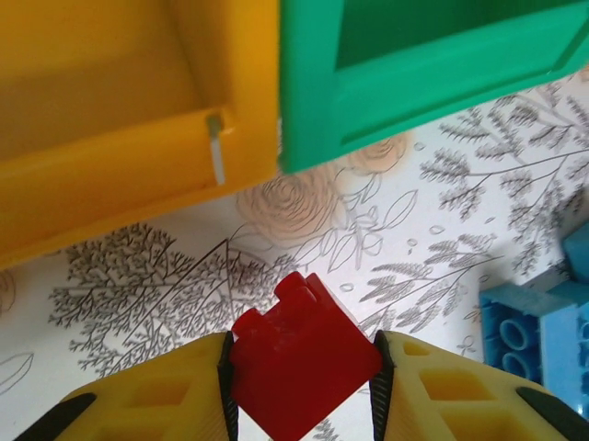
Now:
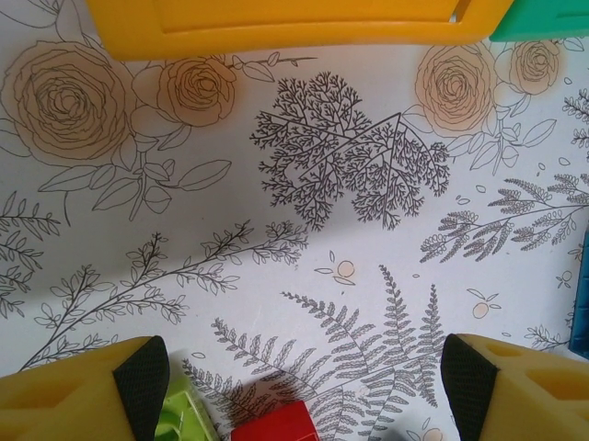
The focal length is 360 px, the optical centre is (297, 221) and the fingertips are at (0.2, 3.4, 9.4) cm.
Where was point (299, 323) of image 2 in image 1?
out of view
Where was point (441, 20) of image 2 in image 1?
[205, 186]
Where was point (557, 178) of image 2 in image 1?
[432, 249]
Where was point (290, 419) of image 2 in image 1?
out of view
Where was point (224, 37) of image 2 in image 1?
out of view
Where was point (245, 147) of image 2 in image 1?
[45, 332]
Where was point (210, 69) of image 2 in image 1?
out of view
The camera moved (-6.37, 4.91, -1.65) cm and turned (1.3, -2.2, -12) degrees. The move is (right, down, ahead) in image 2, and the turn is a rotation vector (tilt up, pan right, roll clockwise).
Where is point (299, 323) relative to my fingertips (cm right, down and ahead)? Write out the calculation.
Match in image 1: out of view, so can't triangulate
Depth ≈ 14.8 cm
Right of the camera = (x - centre x) * depth / focal length = (299 - 297) * 14.8 / 360 = 0.1 cm
Down from the camera = (y - centre y) * depth / focal length = (323 - 221) * 14.8 / 360 = 4.2 cm
From the fingertips = (right, down, depth) - fingertips = (0.1, 4.2, 14.8) - (0.2, 3.4, 9.4) = (-0.1, 0.8, 5.4) cm
If I closed now, would that point be between the fingertips? no
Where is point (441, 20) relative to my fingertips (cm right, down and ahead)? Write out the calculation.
Match in image 1: (205, 186)
Lens distortion: small
Without the rotation = (205, 186) rotated by (-1.3, 2.2, 12) degrees = (228, 178)
Disparity in x = 228 - 441 = -213 px
Pixels from centre = 228 - 297 = -69 px
Depth = (focal length * move right - pixels from centre * move ahead) / disparity = (360 * (-6.37) - (-69) * (-1.65)) / (-213) = (-2293.2 - 113.85) / (-213) = -2407.05 / (-213) = 11.3 cm
Right of the camera = (x - centre x) * depth / focal length = (441 - 297) * 11.3 / 360 = 4.5 cm
Down from the camera = (y - centre y) * depth / focal length = (20 - 221) * 11.3 / 360 = -6.3 cm
From the fingertips = (right, down, depth) - fingertips = (4.5, -6.3, 11.3) - (0.2, 3.4, 9.4) = (4.3, -9.7, 1.9) cm
If I closed now, would that point be between the fingertips? no
